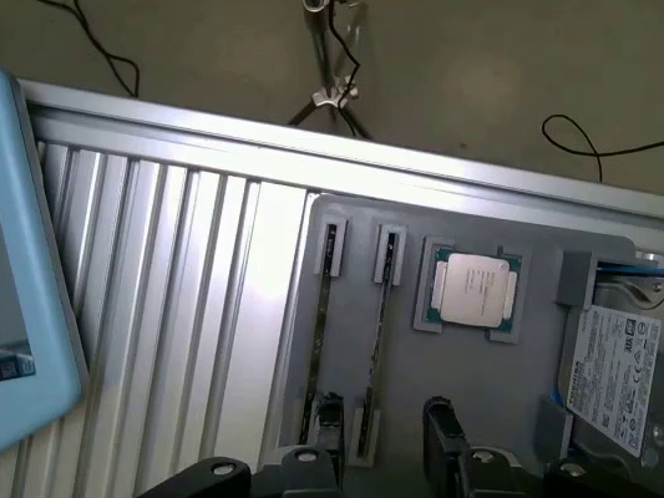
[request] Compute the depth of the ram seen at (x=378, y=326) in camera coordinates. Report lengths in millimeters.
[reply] Somewhere near 298 millimeters.
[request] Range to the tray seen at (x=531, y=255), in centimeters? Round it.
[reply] The tray seen at (x=531, y=255) sits about 30 centimeters away.
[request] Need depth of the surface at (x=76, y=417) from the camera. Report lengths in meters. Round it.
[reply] About 0.32 meters from the camera.
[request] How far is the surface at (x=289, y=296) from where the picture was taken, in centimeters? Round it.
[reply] About 32 centimeters from the camera.
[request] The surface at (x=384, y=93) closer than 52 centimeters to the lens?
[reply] No.
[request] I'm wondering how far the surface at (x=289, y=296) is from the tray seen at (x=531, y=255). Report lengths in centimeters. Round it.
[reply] Close to 15 centimeters.
